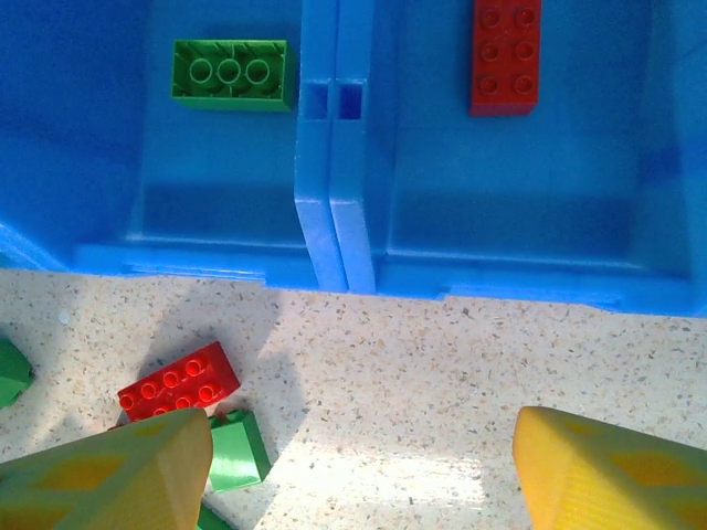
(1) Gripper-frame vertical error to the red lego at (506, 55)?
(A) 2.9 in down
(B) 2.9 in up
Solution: (B)
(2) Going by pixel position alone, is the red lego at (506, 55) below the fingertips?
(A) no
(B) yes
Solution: (A)
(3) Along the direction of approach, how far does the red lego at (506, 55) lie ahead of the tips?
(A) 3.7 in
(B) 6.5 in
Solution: (B)
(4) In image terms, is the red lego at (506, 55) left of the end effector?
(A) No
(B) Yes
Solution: (A)
